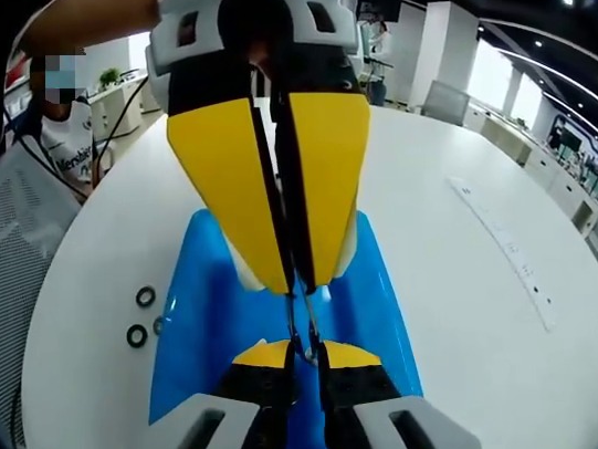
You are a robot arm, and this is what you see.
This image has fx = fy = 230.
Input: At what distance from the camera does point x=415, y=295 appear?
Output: 0.173 metres
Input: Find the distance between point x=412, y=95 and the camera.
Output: 3.401 metres
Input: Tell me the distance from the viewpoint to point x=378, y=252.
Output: 0.137 metres
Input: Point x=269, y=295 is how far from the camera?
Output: 0.165 metres
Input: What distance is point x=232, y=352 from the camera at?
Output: 0.131 metres
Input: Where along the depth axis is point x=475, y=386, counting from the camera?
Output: 0.107 metres
